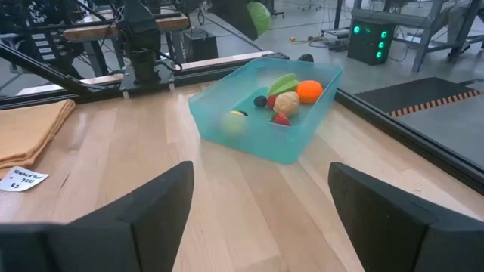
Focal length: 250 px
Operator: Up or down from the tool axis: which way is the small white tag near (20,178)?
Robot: Down
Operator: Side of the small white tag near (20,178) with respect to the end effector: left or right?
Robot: Left
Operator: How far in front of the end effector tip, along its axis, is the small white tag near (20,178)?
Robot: 20.3 centimeters
